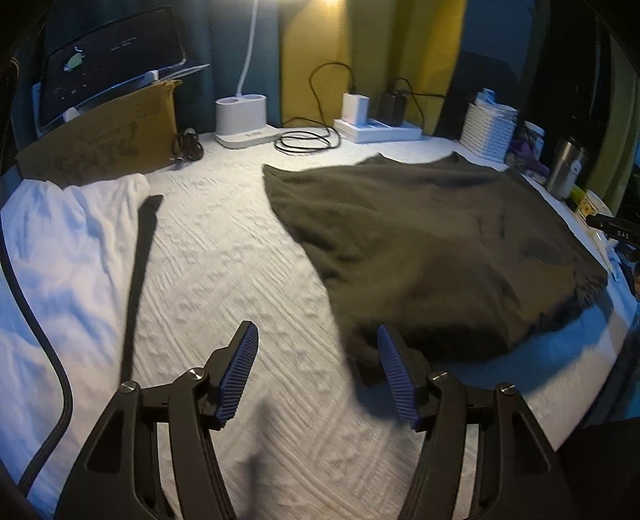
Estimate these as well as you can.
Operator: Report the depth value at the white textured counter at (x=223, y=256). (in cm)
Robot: 19.2 centimeters
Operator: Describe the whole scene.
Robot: A dark olive-brown garment lies on a surface with a white textured covering, with white fabric to its left. Two black gripper jaws reach in from the bottom of the view. Along the back are a cardboard box, a dark screen, a power strip with cables, and blue and yellow curtains.
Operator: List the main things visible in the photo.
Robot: Dark garment, white fabric, gripper jaws, cardboard box, dark screen, power strip, cables, curtains
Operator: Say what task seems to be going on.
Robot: Probably folding or handling clothes
